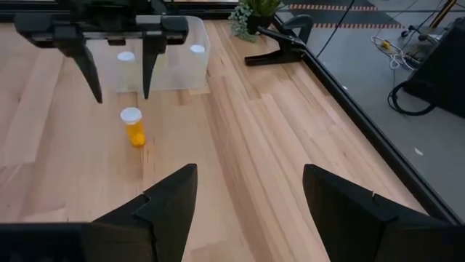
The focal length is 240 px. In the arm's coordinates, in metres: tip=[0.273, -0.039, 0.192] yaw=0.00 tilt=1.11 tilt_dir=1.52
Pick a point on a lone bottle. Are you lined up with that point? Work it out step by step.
Lone bottle: pixel (134, 125)
Spot straight below the gripper: below the image
Gap right in the image ≈ -0.129 m
Gap up in the image ≈ 0.166 m
Image right, in the arm's axes = (cos(yaw), sin(yaw)) = (cos(0.00), sin(0.00)) = (1.000, 0.000)
Image up, in the arm's axes = (-sin(yaw), cos(yaw)) = (0.000, 1.000)
Move = gap right × image right + gap up × image up = -0.129 × (1.000, 0.000) + 0.166 × (0.000, 1.000) = (-0.129, 0.166) m
New position = tip + move = (0.273, -0.039) + (-0.129, 0.166) = (0.144, 0.127) m
Distance to move = √((-0.129)² + 0.166²) = 0.210 m
Lined up (within 0.02 m)? 0.210 ≥ 0.02, so no
